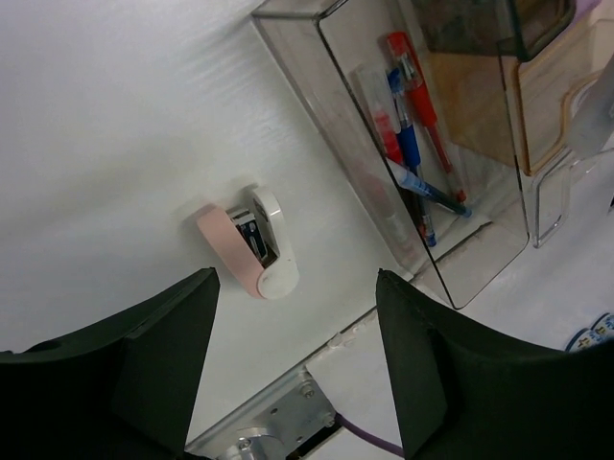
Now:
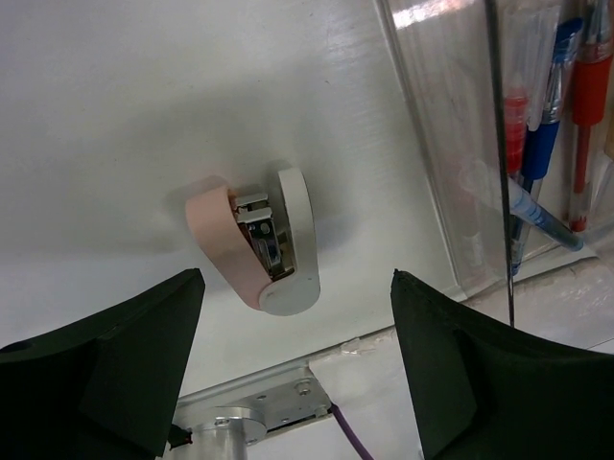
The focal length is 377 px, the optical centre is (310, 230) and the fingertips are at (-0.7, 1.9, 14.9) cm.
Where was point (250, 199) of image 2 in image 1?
[237, 212]
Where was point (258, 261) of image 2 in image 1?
[252, 253]
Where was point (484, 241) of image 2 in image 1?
[402, 220]
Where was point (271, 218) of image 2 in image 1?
[255, 219]
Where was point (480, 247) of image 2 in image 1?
[400, 225]
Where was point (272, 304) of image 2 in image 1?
[268, 288]
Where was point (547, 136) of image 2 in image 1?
[409, 136]
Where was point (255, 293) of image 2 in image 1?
[255, 281]
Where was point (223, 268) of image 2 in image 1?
[230, 262]
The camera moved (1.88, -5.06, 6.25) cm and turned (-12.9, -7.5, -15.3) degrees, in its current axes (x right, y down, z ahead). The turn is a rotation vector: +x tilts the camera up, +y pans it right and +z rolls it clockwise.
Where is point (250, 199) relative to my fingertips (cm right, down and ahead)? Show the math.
Match in image 1: (237, 212)
Lens distortion: small
Without the rotation = (237, 212) rotated by (12.9, 7.5, 15.3) degrees = (304, 114)
Parallax in y = 114 − 199 = -85 px
Pixels from centre = 114 − 230 = -116 px
Depth = (focal length × move down − pixels from centre × move ahead) / parallax = (377 × (-5.06) − (-116) × 6.25) / (-85) = (-1907.62 − (-725)) / (-85) = -1182.62 / (-85) = 13.9 cm
Right of the camera = (x − centre x) × depth / focal length = (250 − 310) × 13.9 / 377 = -2.2 cm
Down from the camera = (y − centre y) × depth / focal length = (199 − 230) × 13.9 / 377 = -1.1 cm
From the fingertips = (right, down, depth) − fingertips = (-2.2, -1.1, 13.9) − (-0.7, 1.9, 14.9) = (-1.5, -3.0, -1.0) cm
Between the fingers? no
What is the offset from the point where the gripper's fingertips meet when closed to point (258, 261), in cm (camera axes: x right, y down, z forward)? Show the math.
Match in image 1: (252, 253)
Lens distortion: small
Without the rotation = (252, 253) rotated by (12.9, 7.5, 15.3) degrees = (308, 159)
Parallax in y = 159 − 261 = -102 px
Pixels from centre = 159 − 230 = -71 px
Depth = (focal length × move down − pixels from centre × move ahead) / parallax = (377 × (-5.06) − (-71) × 6.25) / (-102) = (-1907.62 − (-443.75)) / (-102) = -1463.87 / (-102) = 14.4 cm
Right of the camera = (x − centre x) × depth / focal length = (258 − 310) × 14.4 / 377 = -2.0 cm
Down from the camera = (y − centre y) × depth / focal length = (261 − 230) × 14.4 / 377 = 1.2 cm
From the fingertips = (right, down, depth) − fingertips = (-2.0, 1.2, 14.4) − (-0.7, 1.9, 14.9) = (-1.3, -0.7, -0.5) cm
Between the fingers? yes
